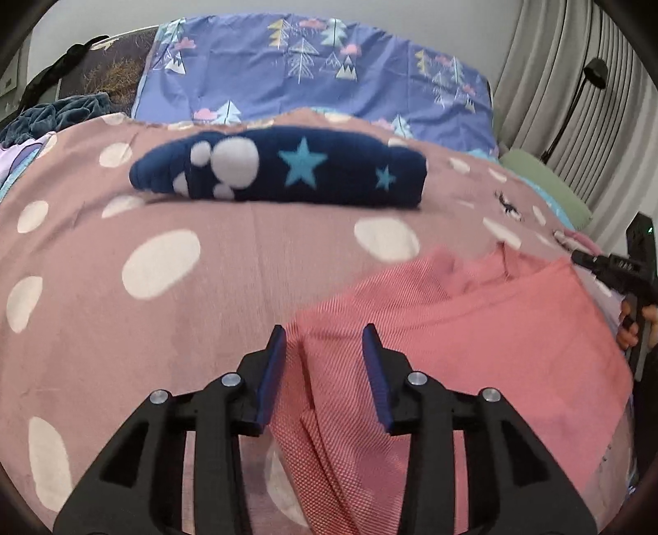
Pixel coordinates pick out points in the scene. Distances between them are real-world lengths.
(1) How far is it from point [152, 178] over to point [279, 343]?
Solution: My estimate is 289 millimeters.
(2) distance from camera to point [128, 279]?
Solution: About 147 millimeters from the camera.
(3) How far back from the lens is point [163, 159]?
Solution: Depth: 246 millimeters.
